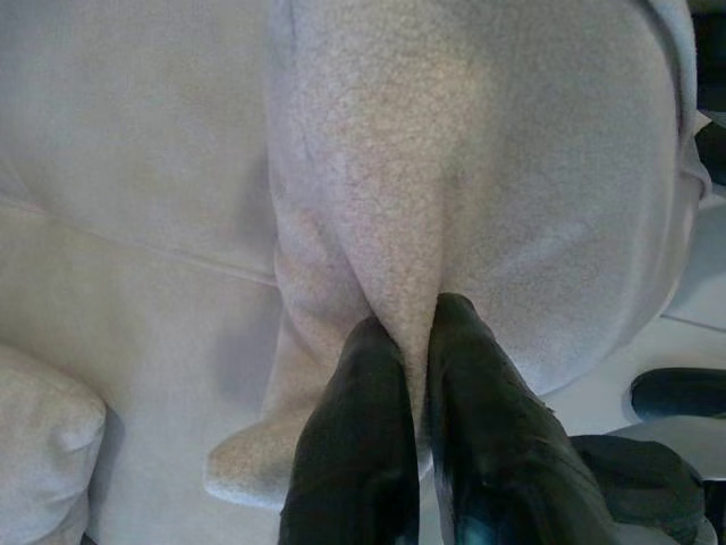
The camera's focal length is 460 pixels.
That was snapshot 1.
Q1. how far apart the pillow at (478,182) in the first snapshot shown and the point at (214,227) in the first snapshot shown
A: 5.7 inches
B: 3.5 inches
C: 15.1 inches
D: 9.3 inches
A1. D

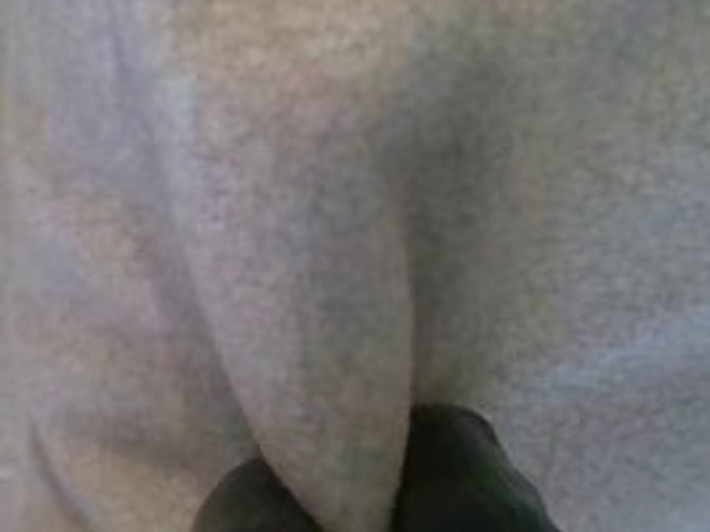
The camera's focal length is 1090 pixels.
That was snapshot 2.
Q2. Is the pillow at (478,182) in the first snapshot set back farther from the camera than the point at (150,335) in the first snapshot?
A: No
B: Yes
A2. A

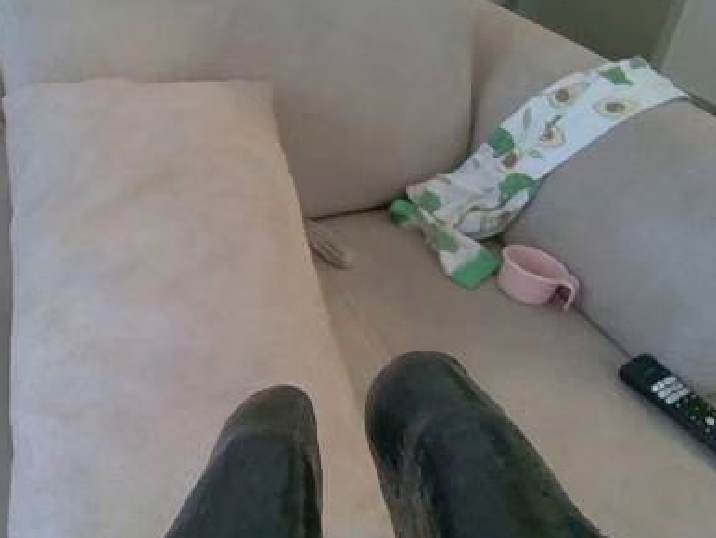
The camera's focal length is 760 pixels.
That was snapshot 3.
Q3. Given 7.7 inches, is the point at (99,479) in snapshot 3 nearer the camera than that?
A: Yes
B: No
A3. B

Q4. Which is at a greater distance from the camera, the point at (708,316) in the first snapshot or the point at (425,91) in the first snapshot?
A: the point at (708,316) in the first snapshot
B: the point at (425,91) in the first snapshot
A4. A

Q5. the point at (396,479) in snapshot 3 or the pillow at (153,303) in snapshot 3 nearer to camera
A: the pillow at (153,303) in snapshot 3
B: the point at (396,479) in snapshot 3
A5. B

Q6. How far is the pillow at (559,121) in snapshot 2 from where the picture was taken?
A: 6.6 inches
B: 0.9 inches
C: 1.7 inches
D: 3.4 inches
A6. D

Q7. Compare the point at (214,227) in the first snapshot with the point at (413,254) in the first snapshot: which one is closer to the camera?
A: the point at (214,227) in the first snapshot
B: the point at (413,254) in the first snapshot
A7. B

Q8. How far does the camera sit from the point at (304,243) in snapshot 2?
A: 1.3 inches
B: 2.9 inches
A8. B

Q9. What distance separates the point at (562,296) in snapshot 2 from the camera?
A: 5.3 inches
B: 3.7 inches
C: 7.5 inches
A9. B

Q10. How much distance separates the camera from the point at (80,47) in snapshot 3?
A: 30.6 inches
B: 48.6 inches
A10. A

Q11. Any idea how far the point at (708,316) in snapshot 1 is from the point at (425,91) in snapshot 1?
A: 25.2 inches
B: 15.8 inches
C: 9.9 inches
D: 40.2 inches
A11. A

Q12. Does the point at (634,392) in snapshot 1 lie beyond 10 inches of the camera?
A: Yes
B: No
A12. A

